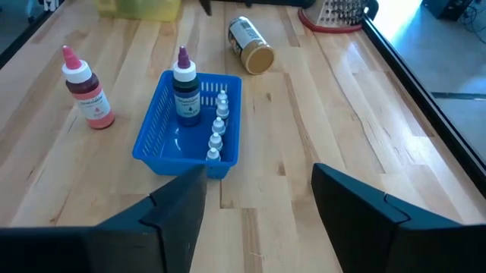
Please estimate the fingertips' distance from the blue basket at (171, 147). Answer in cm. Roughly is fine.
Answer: 25 cm
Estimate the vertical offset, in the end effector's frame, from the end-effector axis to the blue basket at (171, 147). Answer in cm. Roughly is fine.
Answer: 8 cm down
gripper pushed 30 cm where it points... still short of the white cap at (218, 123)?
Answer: no
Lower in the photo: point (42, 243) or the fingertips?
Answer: point (42, 243)
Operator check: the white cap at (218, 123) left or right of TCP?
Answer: left
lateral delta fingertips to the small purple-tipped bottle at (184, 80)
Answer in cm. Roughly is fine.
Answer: 8 cm to the left
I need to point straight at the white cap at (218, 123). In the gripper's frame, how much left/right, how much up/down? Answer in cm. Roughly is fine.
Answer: 4 cm to the left, 4 cm down
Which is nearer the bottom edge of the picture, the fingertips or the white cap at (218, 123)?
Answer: the fingertips
